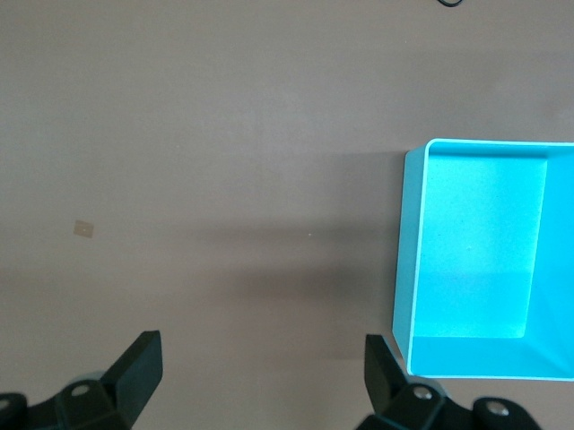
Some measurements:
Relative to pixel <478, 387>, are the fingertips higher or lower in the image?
higher
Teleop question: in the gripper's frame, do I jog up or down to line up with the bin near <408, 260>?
down
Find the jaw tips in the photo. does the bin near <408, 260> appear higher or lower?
higher
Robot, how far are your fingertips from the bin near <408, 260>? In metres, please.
0.371 metres
